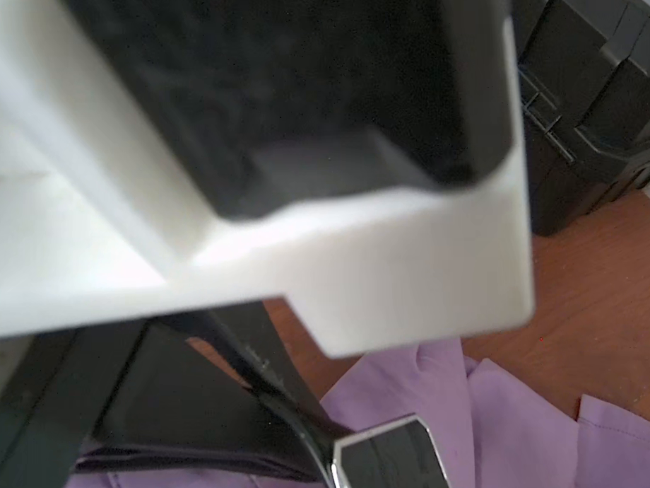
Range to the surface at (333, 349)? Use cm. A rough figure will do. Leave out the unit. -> 6
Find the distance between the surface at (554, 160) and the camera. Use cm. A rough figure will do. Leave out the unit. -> 37
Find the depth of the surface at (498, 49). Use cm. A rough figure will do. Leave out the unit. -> 4
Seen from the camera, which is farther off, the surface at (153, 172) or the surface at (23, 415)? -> surface at (23, 415)
